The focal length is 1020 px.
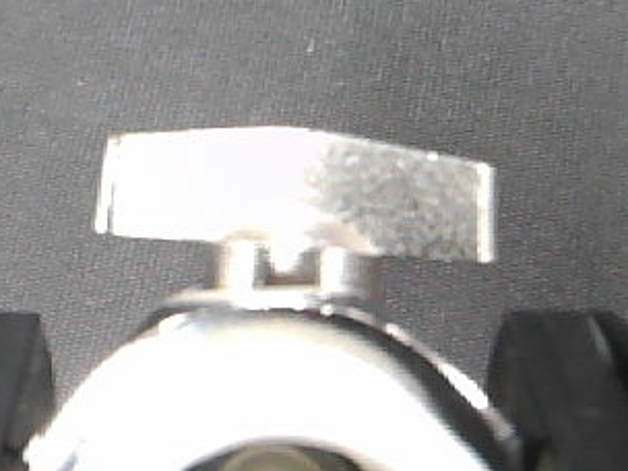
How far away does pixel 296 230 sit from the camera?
0.121 metres

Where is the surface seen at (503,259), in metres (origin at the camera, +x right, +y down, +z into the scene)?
(0.060, 0.007, 0.332)

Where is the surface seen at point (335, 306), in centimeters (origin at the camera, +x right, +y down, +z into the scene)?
(0.2, 0.8, 11.1)

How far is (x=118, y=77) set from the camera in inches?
13.75

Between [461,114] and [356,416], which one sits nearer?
[356,416]

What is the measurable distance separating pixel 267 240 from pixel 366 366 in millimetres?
28

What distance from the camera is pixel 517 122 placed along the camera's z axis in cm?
34.1

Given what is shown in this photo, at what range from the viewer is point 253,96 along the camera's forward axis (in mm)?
346

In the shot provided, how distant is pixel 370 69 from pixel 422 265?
69mm

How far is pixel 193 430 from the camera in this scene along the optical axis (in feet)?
0.302

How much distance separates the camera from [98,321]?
33.1cm

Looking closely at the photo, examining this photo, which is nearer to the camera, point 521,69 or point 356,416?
point 356,416

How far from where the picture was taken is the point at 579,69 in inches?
13.56

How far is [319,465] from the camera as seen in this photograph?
120 mm

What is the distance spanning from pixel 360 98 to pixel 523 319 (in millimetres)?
236

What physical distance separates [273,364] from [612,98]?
27.3 cm

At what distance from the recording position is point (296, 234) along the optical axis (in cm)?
12.1

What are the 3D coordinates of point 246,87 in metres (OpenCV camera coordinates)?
(-0.023, -0.051, 0.347)

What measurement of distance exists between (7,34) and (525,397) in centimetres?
29.4

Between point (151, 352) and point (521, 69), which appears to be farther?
point (521, 69)

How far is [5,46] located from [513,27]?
7.00 inches
